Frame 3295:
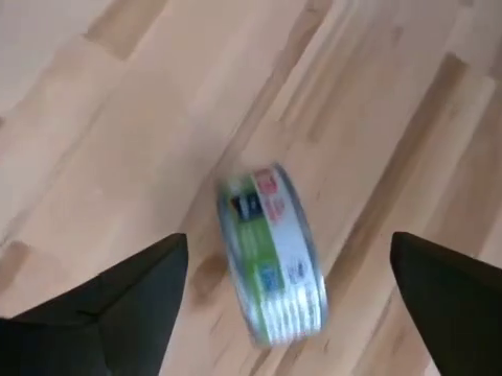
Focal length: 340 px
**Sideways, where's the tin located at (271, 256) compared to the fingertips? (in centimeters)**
left: 0.7 cm

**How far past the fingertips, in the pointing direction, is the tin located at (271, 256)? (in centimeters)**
around 2.9 cm

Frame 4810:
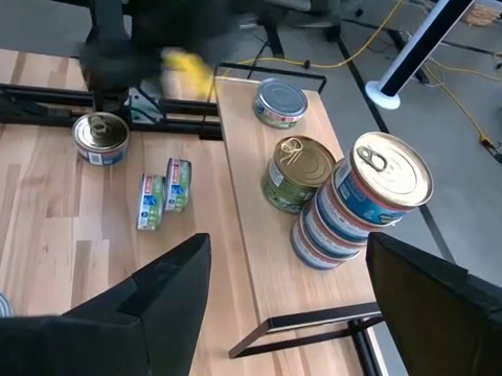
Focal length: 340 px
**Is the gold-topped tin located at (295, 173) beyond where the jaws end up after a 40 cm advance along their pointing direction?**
no

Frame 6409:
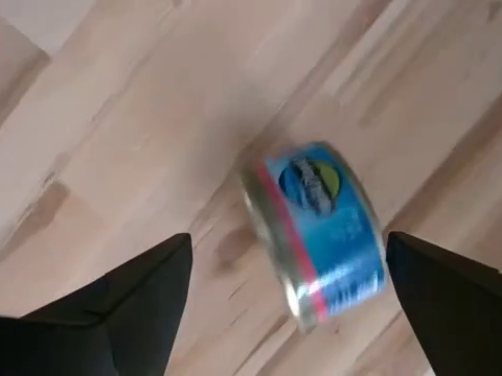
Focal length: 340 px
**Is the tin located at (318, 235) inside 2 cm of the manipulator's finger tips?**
no

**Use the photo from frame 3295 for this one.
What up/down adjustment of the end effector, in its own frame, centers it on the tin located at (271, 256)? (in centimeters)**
down: 2.2 cm

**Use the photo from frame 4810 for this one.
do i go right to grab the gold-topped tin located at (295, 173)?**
yes

